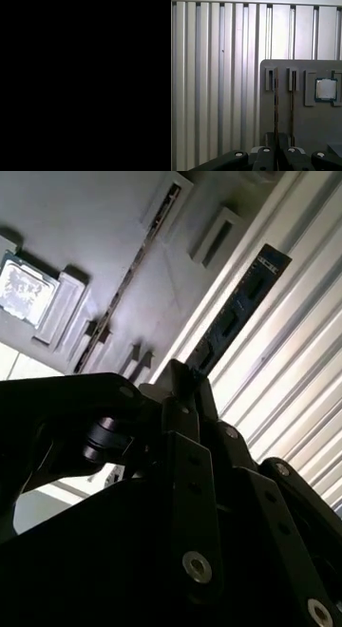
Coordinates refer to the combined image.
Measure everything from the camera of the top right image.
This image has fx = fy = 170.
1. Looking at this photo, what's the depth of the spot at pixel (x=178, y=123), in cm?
The range from the camera to the spot at pixel (x=178, y=123) is 29.4 cm.
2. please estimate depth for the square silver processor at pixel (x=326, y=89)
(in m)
In camera coordinates, the square silver processor at pixel (x=326, y=89) has a depth of 0.262 m.
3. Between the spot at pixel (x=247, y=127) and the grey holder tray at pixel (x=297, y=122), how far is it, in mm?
Taking depth into account, the grey holder tray at pixel (x=297, y=122) and the spot at pixel (x=247, y=127) are 84 mm apart.
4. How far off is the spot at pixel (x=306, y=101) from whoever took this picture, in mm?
In camera coordinates, the spot at pixel (x=306, y=101) has a depth of 267 mm.
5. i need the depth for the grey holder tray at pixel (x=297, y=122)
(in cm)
In camera coordinates, the grey holder tray at pixel (x=297, y=122) has a depth of 27.8 cm.
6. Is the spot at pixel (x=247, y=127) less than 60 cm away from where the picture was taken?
Yes.
